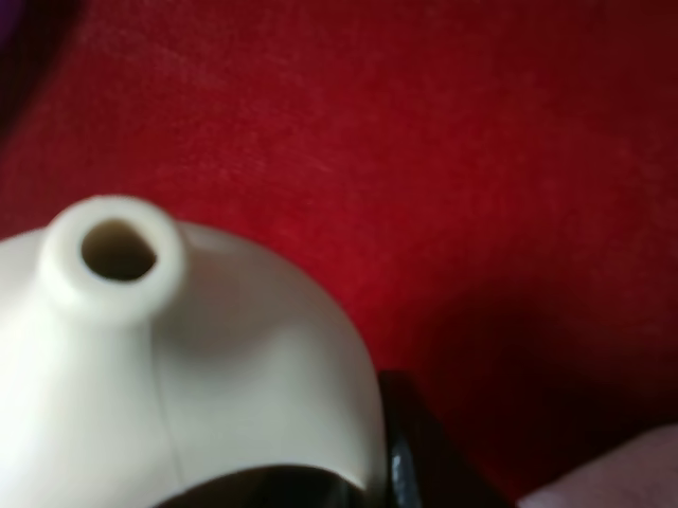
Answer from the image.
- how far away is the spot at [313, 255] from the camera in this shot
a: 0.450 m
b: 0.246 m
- b
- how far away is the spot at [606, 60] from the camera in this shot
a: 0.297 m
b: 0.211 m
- b
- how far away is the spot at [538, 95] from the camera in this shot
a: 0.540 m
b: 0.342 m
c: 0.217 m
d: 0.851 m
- c
